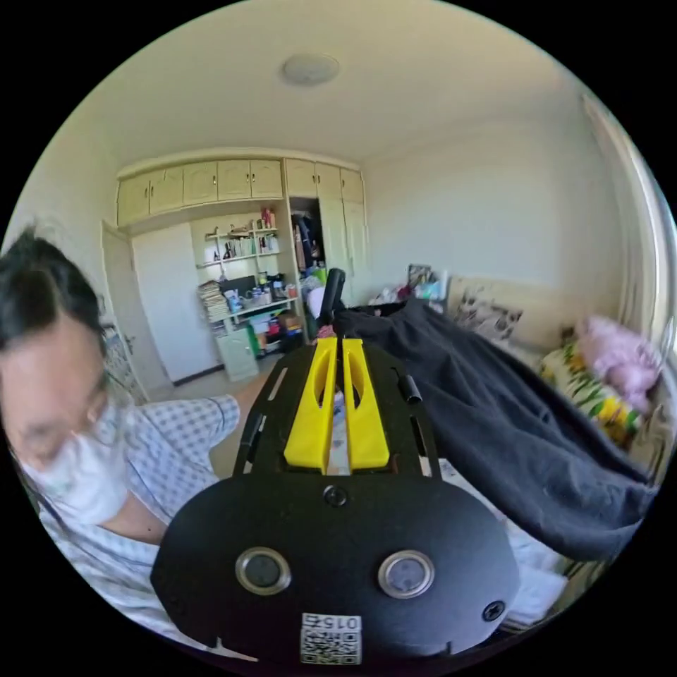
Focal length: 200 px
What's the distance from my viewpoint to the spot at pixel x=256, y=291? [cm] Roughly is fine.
222 centimetres
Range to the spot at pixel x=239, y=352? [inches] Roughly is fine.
85 inches
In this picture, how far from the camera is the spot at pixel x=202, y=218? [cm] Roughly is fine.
181 centimetres
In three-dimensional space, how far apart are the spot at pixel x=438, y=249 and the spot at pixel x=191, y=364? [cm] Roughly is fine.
345 centimetres
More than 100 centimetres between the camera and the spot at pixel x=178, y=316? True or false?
True
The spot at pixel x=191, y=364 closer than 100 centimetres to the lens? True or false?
False
